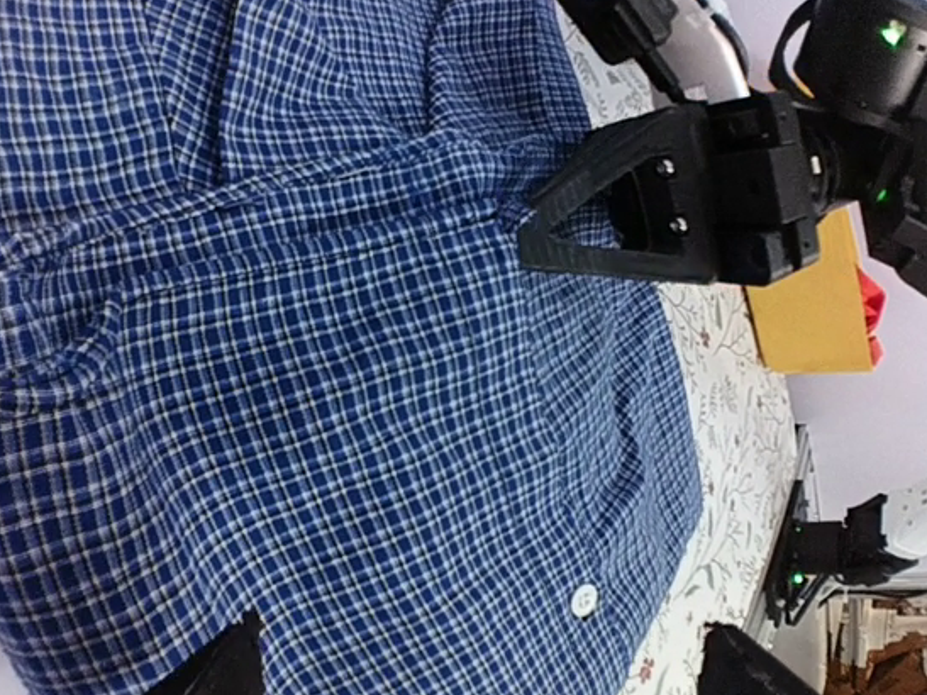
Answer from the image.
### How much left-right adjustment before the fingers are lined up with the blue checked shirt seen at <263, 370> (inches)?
2.2 in left

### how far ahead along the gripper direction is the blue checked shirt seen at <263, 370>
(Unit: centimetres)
6.4 cm

